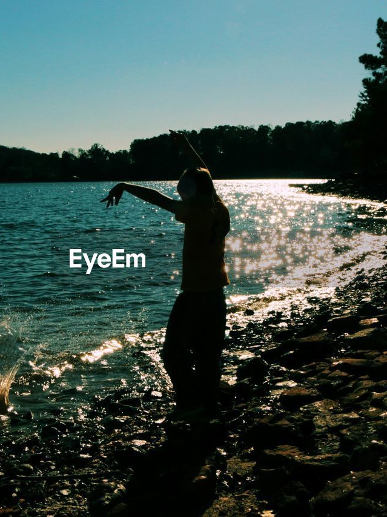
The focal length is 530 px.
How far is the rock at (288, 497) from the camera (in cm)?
392.2
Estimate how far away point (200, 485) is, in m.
4.316
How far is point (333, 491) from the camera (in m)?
3.770
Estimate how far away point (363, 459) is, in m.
4.160
